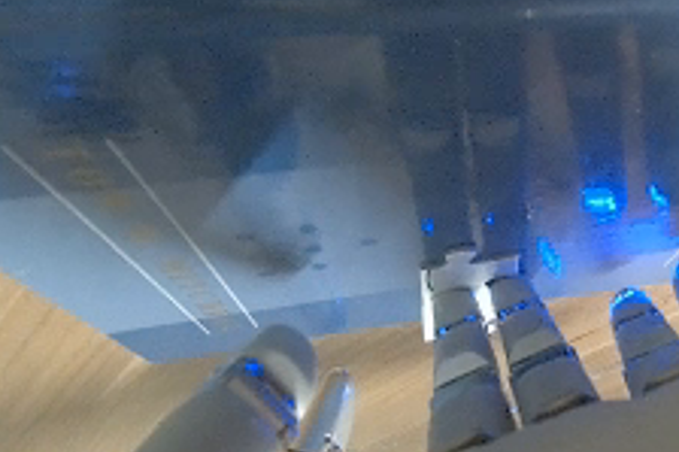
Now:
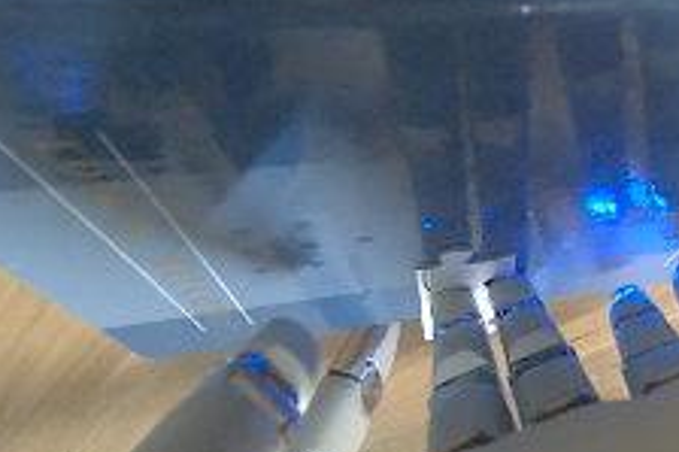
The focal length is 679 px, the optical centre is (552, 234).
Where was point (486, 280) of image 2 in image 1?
[488, 280]
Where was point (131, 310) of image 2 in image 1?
[136, 315]
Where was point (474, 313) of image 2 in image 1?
[476, 314]
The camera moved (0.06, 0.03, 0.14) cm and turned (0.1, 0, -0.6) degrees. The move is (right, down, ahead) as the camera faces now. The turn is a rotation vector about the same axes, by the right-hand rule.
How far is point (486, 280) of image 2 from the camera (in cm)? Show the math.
In image 1: (488, 280)
Lens distortion: small
Without the rotation = (488, 280) rotated by (-0.1, 0, 0.6) degrees = (488, 281)
Parallax in x = 488 - 486 = 2 px, too small to triangulate
Estimated depth ≈ 17.2 cm
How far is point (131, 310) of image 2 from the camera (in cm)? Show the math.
In image 1: (136, 315)
Lens distortion: small
Without the rotation = (136, 315) rotated by (-0.1, 0, 0.6) degrees = (135, 312)
Parallax in x = 135 - 131 = 4 px, too small to triangulate
Estimated depth ≈ 16.1 cm
